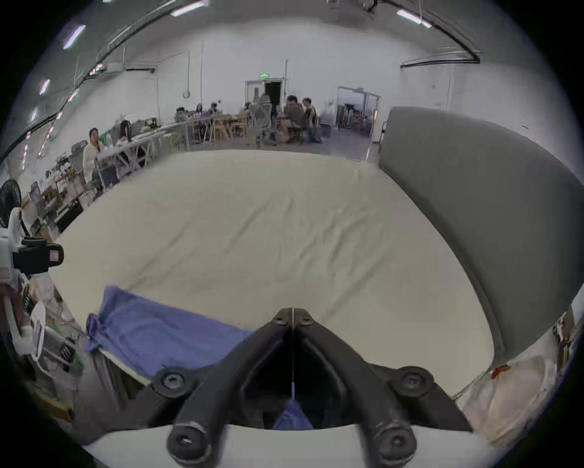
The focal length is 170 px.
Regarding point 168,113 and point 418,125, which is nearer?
point 418,125

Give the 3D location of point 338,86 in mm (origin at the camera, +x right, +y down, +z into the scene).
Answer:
(1746, -5547, 4787)

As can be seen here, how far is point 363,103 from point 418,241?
7.309m

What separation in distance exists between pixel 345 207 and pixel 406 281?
1.198 feet

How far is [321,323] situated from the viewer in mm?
301

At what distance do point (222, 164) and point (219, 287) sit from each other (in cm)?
90.4

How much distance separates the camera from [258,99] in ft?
9.379

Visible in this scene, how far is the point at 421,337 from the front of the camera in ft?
0.844

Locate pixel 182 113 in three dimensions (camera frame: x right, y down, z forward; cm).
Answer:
(-290.0, -319.9, 325.8)

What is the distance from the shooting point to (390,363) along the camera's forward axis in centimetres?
22.7

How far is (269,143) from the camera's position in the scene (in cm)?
377.6

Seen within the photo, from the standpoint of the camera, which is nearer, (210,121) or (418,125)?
(418,125)

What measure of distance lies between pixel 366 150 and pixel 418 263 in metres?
5.384

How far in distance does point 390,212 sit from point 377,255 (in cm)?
30.3

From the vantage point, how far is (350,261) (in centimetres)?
43.1

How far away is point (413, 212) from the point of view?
67.6cm

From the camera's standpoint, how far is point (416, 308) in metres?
0.315

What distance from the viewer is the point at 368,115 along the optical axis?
542.7 centimetres

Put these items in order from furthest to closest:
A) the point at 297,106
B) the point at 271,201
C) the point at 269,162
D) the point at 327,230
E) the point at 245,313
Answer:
the point at 297,106, the point at 269,162, the point at 271,201, the point at 327,230, the point at 245,313

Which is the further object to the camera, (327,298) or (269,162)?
(269,162)

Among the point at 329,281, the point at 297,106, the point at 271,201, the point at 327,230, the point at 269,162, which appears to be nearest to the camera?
the point at 329,281

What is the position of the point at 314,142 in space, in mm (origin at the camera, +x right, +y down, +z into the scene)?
(645, -2564, 4384)

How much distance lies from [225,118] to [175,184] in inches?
185.09
